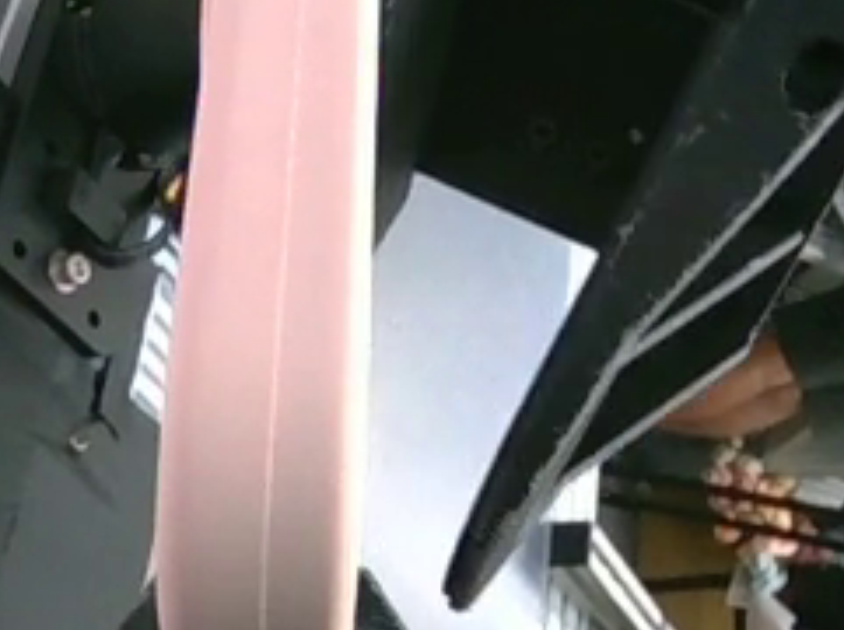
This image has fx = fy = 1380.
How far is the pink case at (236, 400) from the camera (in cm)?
8.3
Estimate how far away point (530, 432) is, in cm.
17.8
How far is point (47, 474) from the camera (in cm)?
43.0
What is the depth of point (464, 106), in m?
0.229
